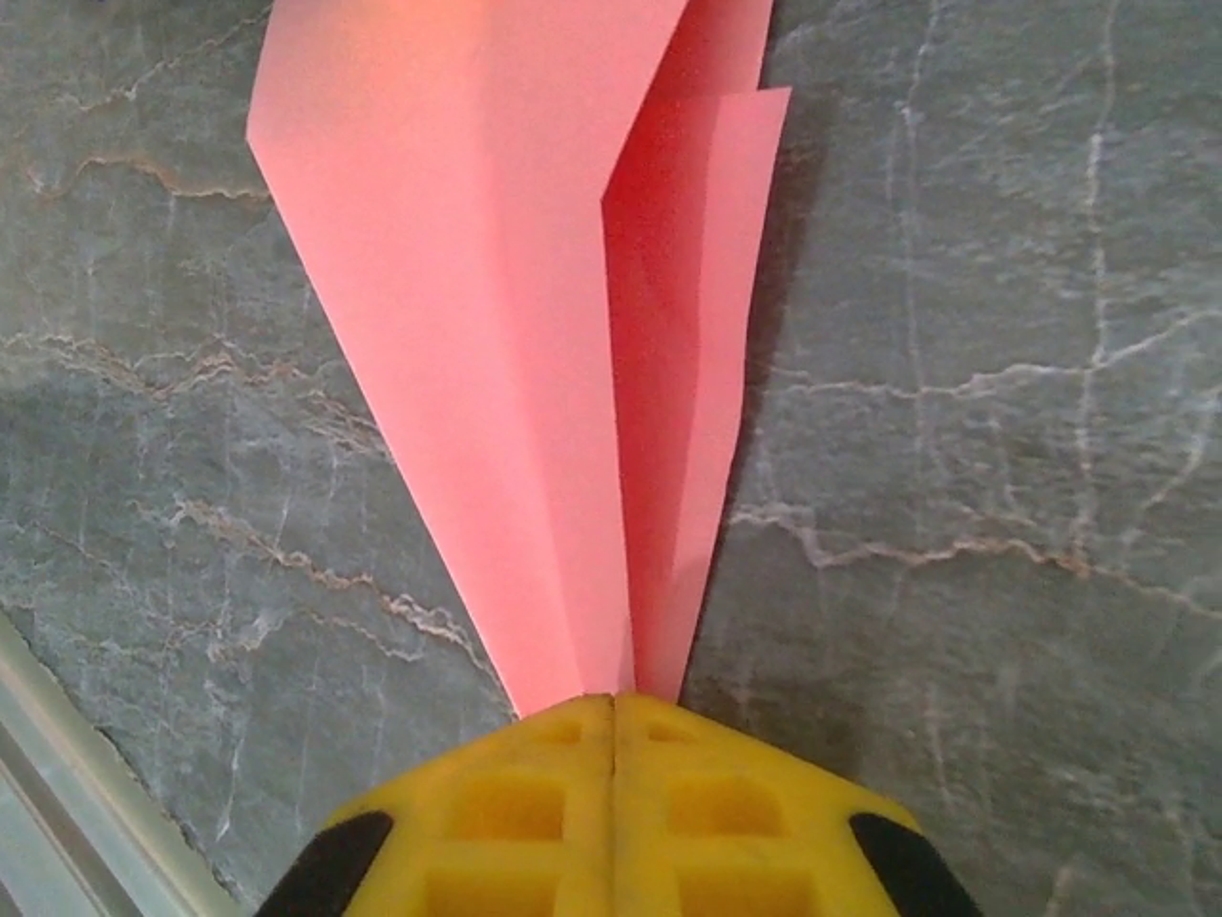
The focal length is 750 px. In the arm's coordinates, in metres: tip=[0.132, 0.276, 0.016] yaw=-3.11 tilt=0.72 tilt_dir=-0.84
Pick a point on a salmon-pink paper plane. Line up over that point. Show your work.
Salmon-pink paper plane: pixel (520, 186)
Where the gripper would land: (638, 724)
Offset right in the picture ≈ -0.018 m
Offset up in the picture ≈ 0.075 m
Picture right, in the arm's axes = (cos(yaw), sin(yaw)) = (cos(-3.11), sin(-3.11)) = (-1.000, -0.032)
Picture up, in the arm's axes = (-sin(yaw), cos(yaw)) = (0.032, -1.000)
Move = offset right × picture right + offset up × picture up = -0.018 × (-1.000, -0.032) + 0.075 × (0.032, -1.000) = (0.020, -0.074) m
Target = tip + move = (0.132, 0.276) + (0.020, -0.074) = (0.152, 0.202) m
Length of the move = √(0.020² + (-0.074)²) = 0.077 m
Already lined up (within 0.02 m)? 0.077 ≥ 0.02, so no
